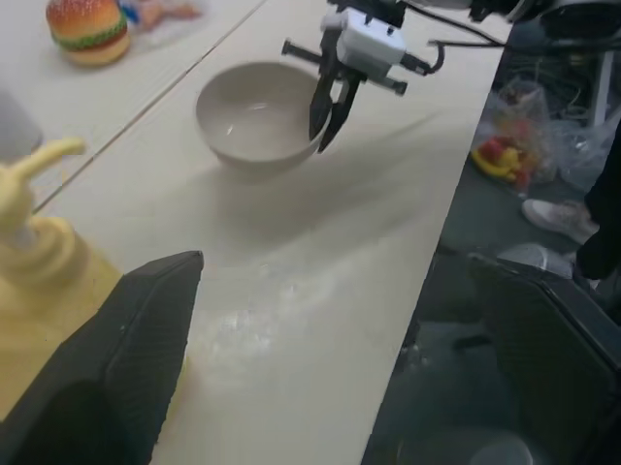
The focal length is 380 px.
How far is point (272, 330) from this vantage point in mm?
345

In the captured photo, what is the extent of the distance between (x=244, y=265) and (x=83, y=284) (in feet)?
0.662

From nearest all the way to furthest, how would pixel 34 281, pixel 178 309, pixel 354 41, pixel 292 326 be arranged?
pixel 178 309
pixel 34 281
pixel 354 41
pixel 292 326

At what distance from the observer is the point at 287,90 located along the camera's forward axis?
0.375 meters

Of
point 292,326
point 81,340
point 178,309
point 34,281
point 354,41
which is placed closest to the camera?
point 81,340

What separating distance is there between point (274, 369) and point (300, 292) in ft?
0.245

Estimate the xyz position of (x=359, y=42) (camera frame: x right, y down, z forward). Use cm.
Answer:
(3.7, -14.1, 27.8)

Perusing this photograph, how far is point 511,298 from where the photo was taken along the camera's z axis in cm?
8.0

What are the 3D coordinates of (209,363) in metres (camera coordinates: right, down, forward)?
(-0.086, 0.111, 0.328)

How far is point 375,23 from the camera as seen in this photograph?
28.5 centimetres

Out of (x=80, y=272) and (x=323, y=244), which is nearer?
(x=80, y=272)

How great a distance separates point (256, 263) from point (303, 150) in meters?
0.121

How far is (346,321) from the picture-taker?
1.162 feet

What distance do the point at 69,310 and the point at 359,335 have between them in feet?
0.794

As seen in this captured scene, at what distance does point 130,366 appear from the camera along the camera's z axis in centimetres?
6.2

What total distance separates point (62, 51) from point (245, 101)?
32.6cm

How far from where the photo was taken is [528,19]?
1.048 feet

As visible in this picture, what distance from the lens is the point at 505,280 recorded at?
0.274 feet

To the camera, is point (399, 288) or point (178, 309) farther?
point (399, 288)

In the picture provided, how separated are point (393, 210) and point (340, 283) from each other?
0.104m

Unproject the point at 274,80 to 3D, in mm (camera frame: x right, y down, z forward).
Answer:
(-34, -150, 371)

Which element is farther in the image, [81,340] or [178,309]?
[178,309]

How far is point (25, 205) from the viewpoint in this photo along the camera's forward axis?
5.39 inches
